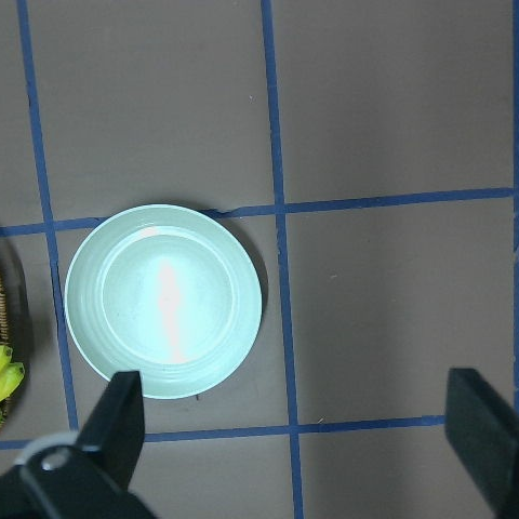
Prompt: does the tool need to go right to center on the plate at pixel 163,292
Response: No.

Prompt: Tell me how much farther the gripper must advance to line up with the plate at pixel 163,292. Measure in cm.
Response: It's 35.2 cm.

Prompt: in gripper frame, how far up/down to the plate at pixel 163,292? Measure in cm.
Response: Shift 7.1 cm down.

